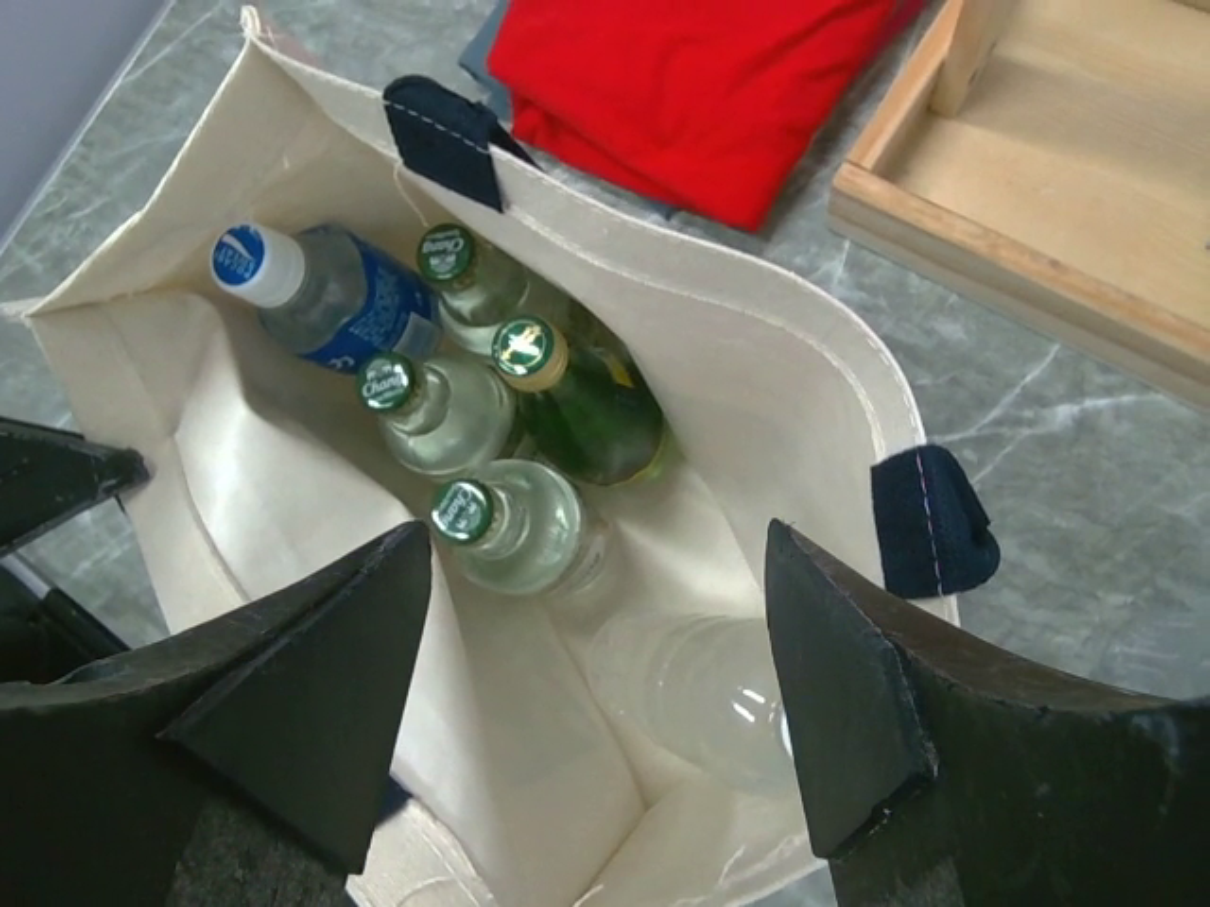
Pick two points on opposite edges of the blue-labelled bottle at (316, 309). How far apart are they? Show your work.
Real size ≈ 5.8 cm
Opposite edges: (293, 350), (359, 238)
Size in the image = √((359 - 293)² + (350 - 238)²) = 130 px
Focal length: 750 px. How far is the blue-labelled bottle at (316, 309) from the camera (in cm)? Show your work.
Depth = focal length · real size / size in the image = 750 · 5.8 / 130 = 33.5 cm
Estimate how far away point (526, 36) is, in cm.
47.1
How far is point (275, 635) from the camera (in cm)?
8.9
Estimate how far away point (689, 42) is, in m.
0.449
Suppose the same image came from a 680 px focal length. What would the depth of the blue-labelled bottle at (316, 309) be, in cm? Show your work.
Depth = focal length · real size / size in the image = 680 · 5.8 / 130 = 30.3 cm
